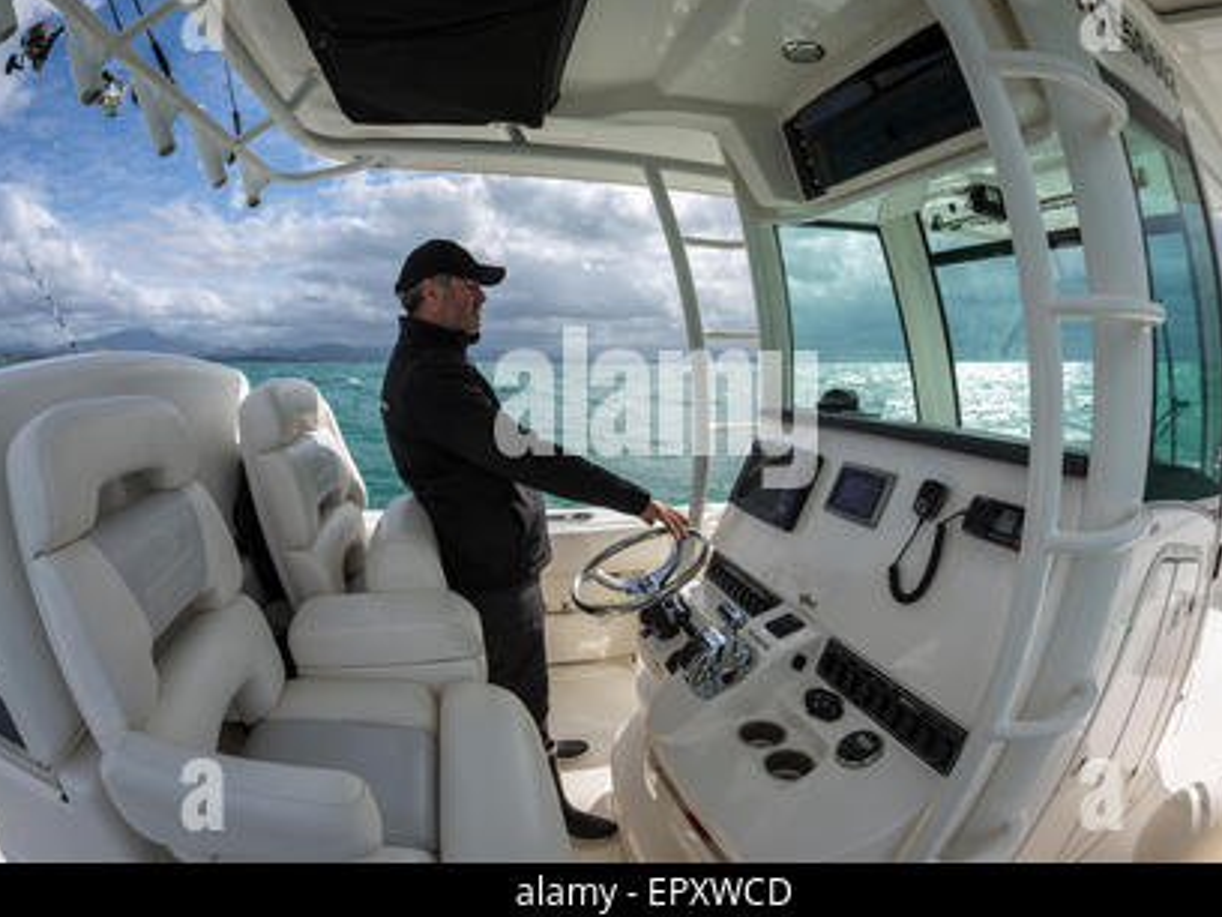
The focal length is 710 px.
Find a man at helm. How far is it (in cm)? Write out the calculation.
Position in the image: (489, 474)
Edge pixels: (417, 253), (597, 834)
Size in the image = √((597 − 417)² + (834 − 253)²) = 608 px
Physical size ≈ 158.0 cm
Distance = focal length × physical size ÷ size in the image = 710 × 158.0 ÷ 608 = 184.5 cm
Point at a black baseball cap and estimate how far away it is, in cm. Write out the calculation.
Position in the image: (444, 265)
Edge pixels: (405, 265), (504, 268)
Size in the image = √((504 − 405)² + (268 − 265)²) = 99 px
Physical size ≈ 25.6 cm
Distance = focal length × physical size ÷ size in the image = 710 × 25.6 ÷ 99 = 183.6 cm
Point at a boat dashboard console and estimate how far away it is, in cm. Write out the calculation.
Position in the image: (825, 651)
Edge pixels: (687, 855), (962, 454)
Size in the image = √((962 − 687)² + (855 − 454)²) = 486 px
Physical size ≈ 111.0 cm
Distance = focal length × physical size ÷ size in the image = 710 × 111.0 ÷ 486 = 162.2 cm
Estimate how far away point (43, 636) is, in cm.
109.9
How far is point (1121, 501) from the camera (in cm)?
120.5
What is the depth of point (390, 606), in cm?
166.9
